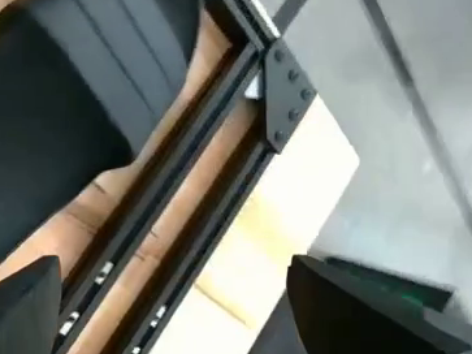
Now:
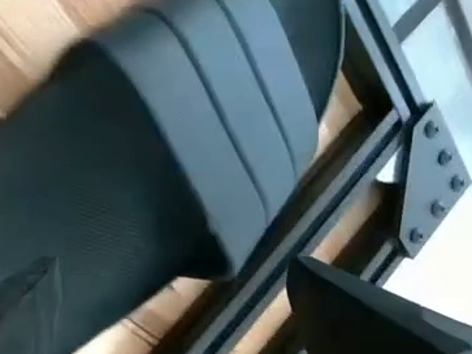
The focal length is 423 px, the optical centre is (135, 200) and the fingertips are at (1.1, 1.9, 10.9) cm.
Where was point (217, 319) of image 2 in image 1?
[134, 210]
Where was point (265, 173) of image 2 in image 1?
[154, 92]
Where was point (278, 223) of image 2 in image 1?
[173, 135]
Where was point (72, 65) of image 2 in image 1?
[5, 26]
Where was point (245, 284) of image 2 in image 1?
[151, 182]
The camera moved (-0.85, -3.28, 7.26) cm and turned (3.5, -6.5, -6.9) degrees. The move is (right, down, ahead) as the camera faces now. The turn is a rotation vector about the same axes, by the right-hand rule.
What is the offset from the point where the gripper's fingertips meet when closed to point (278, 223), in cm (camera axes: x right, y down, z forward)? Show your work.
In image 1: (173, 135)
Lens distortion: small
Corrected for the turn = (173, 135) rotated by (-3.5, 6.5, 6.9) degrees = (228, 168)
Disparity in y = 168 - 223 = -55 px
Pixels from centre = 168 - 200 = -32 px
Depth = (focal length * move down - pixels from centre * move ahead) / disparity = (423 * (-3.28) - (-32) * 7.26) / (-55) = (-1387.44 - (-232.32)) / (-55) = -1155.12 / (-55) = 21.0 cm
Right of the camera = (x - centre x) * depth / focal length = (278 - 135) * 21.0 / 423 = 7.1 cm
Down from the camera = (y - centre y) * depth / focal length = (223 - 200) * 21.0 / 423 = 1.1 cm
From the fingertips = (right, down, depth) - fingertips = (7.1, 1.1, 21.0) - (1.1, 1.9, 10.9) = (6.0, -0.8, 10.1) cm
If I closed now, would that point be between the fingertips? no
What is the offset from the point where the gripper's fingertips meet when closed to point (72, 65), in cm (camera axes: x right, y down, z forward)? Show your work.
In image 1: (5, 26)
Lens distortion: small, but the shift is too small to rely on once the turn is undone
Depth: about 15.9 cm
Right of the camera = (x - centre x) * depth / focal length = (72 - 135) * 15.9 / 423 = -2.4 cm
Down from the camera = (y - centre y) * depth / focal length = (65 - 200) * 15.9 / 423 = -5.1 cm
From the fingertips = (right, down, depth) - fingertips = (-2.4, -5.1, 15.9) - (1.1, 1.9, 10.9) = (-3.5, -7.0, 5.0) cm
If I closed now, would that point be between the fingertips? no
